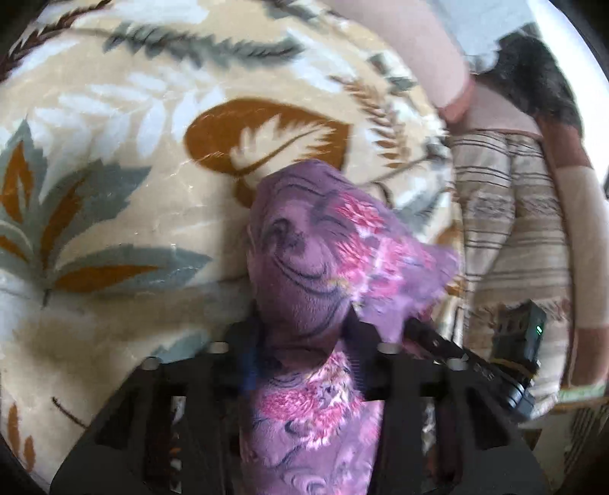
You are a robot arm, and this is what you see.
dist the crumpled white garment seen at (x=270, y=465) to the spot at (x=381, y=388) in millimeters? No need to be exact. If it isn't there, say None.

None

Compute the depth of the leaf-print blanket seen at (x=133, y=171) in camera coordinates. In millimeters, please. No need to be exact. If it isn't there, say None.

103 mm

